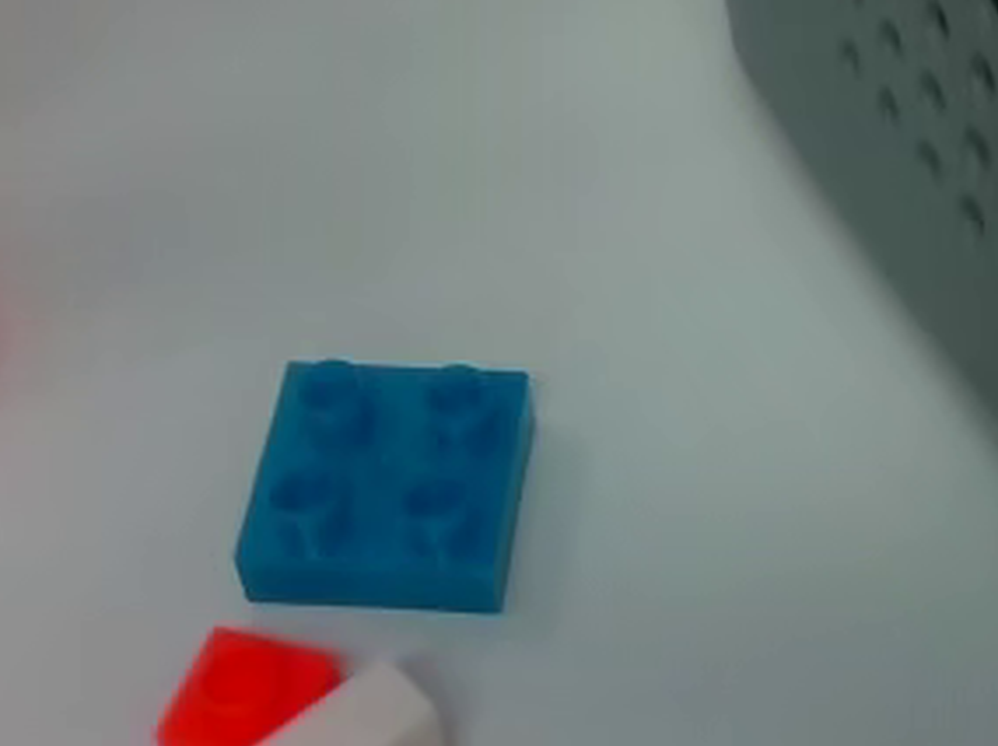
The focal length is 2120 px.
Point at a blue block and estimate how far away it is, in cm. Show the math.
Location: (386, 495)
Endpoints: (257, 478), (519, 491)
Size in pixels = √((519 − 257)² + (491 − 478)²) = 262 px
Physical size ≈ 3.1 cm
Distance = focal length × physical size ÷ size in pixels = 2120 × 3.1 ÷ 262 = 25.1 cm
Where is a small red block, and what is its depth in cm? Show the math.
Location: (253, 684)
Endpoints: (159, 742), (296, 644)
Size in pixels = √((296 − 159)² + (742 − 644)²) = 168 px
Physical size ≈ 1.8 cm
Distance = focal length × physical size ÷ size in pixels = 2120 × 1.8 ÷ 168 = 22.7 cm
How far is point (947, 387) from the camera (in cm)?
26.9
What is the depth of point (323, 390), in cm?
25.9
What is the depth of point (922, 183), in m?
0.24
